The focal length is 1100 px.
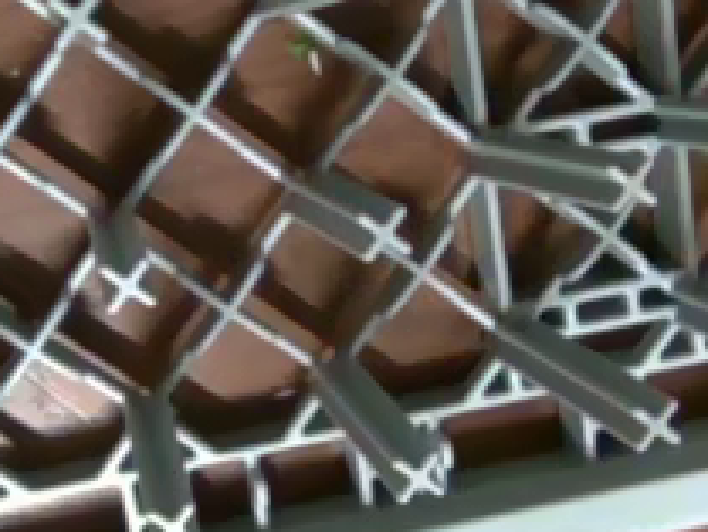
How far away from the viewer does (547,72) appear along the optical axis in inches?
12.39

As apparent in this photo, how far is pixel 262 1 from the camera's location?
0.282 metres

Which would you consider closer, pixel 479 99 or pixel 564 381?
pixel 564 381

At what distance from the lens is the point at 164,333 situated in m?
0.310

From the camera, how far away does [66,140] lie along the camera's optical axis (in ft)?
0.968

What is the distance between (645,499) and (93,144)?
18.3cm

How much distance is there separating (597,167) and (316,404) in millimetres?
112

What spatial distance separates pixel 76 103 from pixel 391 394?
12.6 cm

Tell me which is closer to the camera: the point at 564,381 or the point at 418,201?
the point at 564,381

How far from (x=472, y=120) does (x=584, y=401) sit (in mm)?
85

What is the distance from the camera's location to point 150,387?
0.311 metres

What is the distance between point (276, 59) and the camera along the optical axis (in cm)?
30.6

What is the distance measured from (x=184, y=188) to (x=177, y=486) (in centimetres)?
9.7

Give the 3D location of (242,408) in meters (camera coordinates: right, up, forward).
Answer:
(-0.033, -0.042, 0.322)

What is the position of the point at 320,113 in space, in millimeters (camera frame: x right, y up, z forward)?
(-11, 43, 313)

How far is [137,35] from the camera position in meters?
0.293

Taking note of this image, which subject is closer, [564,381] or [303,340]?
[564,381]

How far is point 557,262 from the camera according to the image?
0.330 metres

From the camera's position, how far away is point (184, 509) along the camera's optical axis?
8.99 inches

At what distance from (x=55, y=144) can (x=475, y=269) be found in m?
0.125

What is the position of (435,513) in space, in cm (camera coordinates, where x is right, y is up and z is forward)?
(2.2, -7.0, 32.1)
